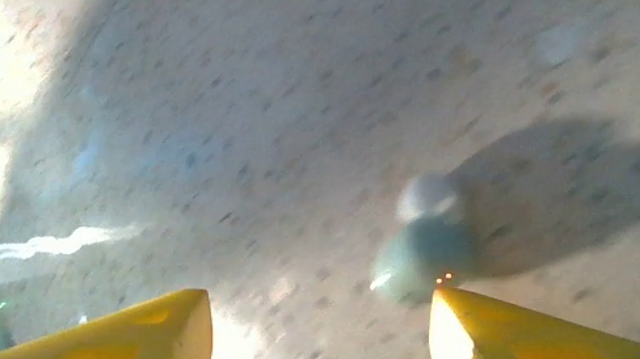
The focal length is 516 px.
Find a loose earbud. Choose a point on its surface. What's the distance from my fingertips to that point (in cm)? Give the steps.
Where the fingertips would meet: pixel (320, 315), depth: about 9.3 cm
Loose earbud: pixel (418, 252), depth: about 11.3 cm
Forward = object depth - fingertip depth = 11.3 - 9.3 = 2.0 cm
Right of the fingertips: about 2.2 cm
Down from the fingertips: about -0.7 cm
Straight-line distance = sqrt(forward^2 + right^2 + down^2) = sqrt(2.0^2 + 2.2^2 + (-0.7)^2) = 3.1 cm
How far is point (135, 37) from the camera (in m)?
0.195
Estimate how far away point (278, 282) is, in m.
0.142
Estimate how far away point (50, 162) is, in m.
0.250
